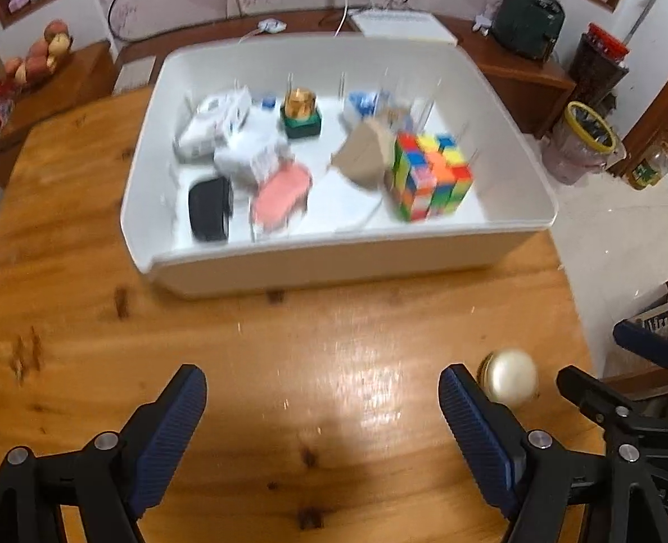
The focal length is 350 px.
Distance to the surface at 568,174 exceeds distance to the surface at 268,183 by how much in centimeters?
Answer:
86.4
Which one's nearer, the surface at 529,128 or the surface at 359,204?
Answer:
surface at 359,204
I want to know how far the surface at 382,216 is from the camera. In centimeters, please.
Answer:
29.8
